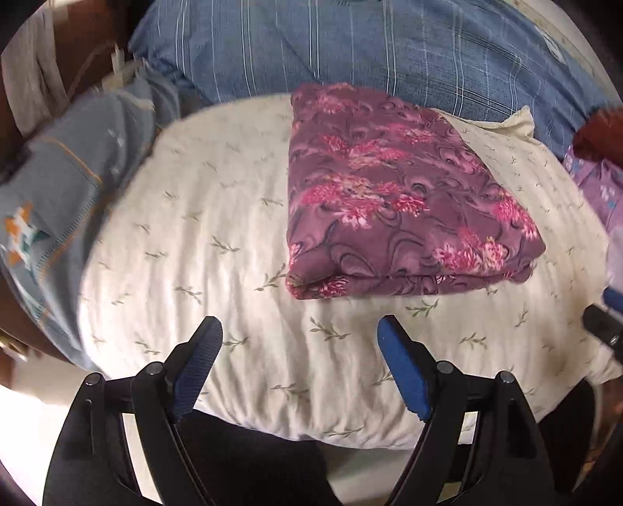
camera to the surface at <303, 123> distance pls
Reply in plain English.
The depth is 22.6 centimeters.
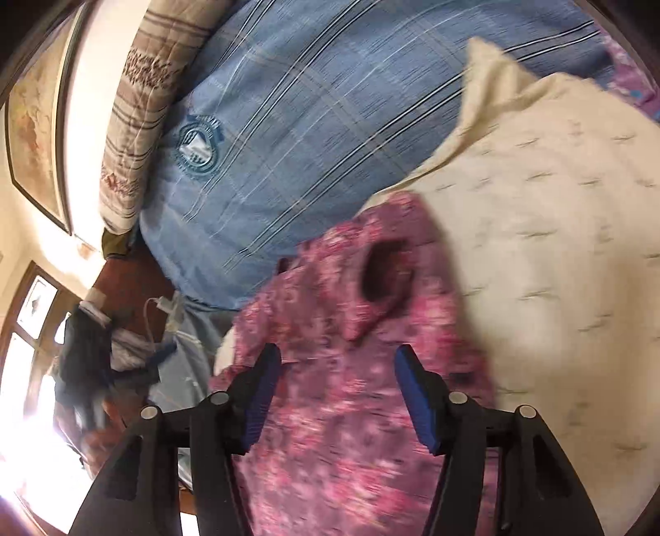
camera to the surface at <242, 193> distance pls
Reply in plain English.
The depth is 41.7 centimeters.
